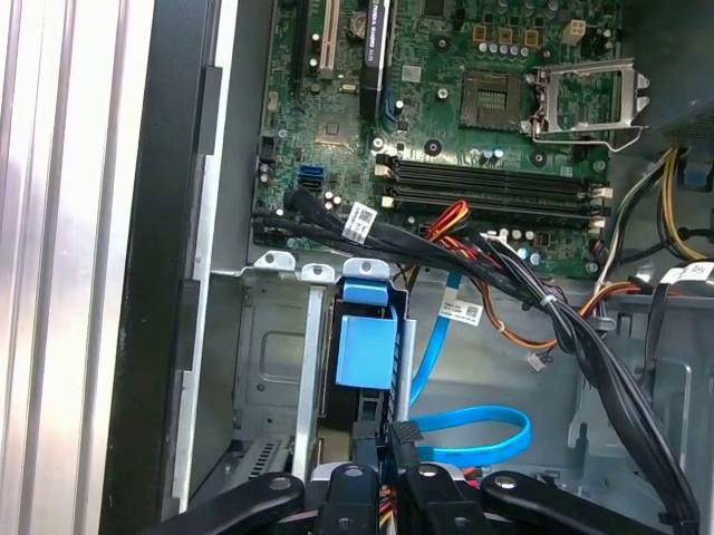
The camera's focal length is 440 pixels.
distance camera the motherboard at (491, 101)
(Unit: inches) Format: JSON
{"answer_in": 12.2}
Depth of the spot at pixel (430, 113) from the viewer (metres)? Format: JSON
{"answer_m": 0.310}
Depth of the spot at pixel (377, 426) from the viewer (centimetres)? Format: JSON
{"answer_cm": 16.9}
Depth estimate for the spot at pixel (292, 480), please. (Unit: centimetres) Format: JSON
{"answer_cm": 10.6}
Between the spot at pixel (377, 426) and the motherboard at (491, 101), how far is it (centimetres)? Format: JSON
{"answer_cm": 24.4}
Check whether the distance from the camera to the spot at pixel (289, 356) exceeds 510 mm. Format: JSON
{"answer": false}
